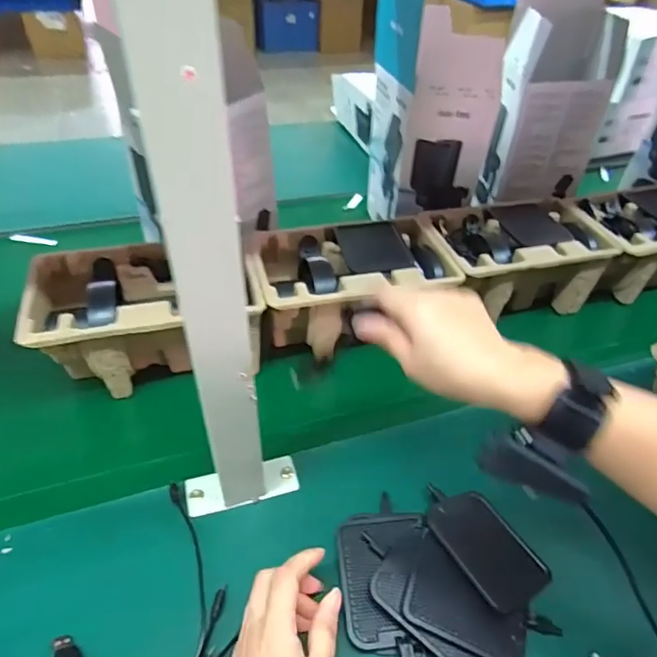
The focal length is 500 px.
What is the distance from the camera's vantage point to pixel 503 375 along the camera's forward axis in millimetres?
312

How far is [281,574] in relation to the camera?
340mm

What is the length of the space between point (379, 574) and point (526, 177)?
0.679 m

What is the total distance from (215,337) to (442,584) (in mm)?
262

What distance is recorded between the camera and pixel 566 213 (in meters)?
0.696

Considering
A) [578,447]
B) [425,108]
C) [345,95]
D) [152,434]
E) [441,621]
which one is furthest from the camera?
[345,95]

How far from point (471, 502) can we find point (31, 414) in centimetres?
53.5

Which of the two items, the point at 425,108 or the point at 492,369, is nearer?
the point at 492,369

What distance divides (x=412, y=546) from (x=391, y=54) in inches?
24.07

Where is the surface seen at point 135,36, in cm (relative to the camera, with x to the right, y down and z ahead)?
(-7.6, -11.6, 21.1)

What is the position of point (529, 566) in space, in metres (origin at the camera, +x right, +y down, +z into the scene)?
(0.173, 0.205, 0.410)

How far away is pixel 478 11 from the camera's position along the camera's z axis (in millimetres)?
2007

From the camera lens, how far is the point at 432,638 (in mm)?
355

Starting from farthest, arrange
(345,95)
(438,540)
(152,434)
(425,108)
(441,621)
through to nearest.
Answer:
(345,95) → (425,108) → (152,434) → (438,540) → (441,621)

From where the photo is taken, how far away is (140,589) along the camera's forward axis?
40.6 cm

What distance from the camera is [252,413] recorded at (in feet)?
1.235

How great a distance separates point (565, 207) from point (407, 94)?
0.271 meters

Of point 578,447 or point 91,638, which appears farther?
point 91,638

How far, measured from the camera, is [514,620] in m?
0.368

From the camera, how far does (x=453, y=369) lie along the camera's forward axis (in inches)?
12.81

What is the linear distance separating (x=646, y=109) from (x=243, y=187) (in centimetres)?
88.6

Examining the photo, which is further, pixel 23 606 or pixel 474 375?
pixel 23 606

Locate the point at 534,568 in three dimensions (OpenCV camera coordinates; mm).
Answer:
(177, 206, 408)
